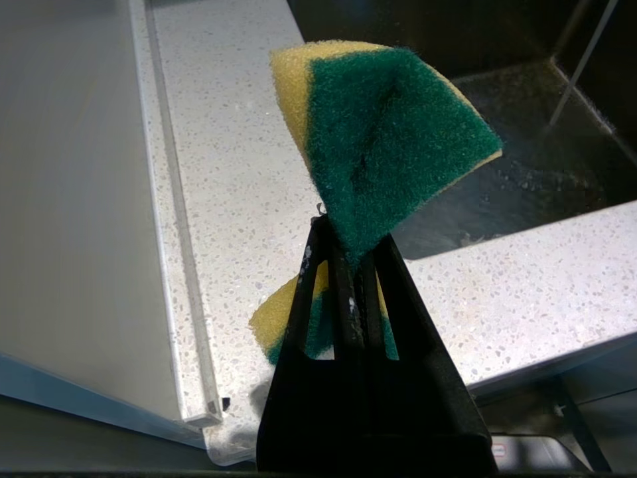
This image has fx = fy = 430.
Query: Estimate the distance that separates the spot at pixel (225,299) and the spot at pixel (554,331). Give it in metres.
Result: 0.261 metres
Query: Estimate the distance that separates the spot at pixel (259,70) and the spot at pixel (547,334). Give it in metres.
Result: 0.408 metres
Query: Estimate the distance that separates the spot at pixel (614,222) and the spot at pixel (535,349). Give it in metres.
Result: 0.151 metres
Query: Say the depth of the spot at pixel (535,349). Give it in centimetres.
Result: 32.8 centimetres
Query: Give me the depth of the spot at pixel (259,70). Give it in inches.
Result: 20.1 inches
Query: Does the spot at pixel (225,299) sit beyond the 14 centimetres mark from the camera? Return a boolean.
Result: true
